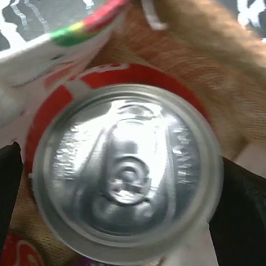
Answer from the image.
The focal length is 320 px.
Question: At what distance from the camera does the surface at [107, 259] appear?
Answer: Around 3.7in

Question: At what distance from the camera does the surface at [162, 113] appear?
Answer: Around 3.6in

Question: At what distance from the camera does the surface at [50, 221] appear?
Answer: Around 3.6in

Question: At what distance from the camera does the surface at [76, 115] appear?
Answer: Around 3.6in

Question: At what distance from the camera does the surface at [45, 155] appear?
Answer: Around 3.6in

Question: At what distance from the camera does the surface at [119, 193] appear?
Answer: Around 3.6in

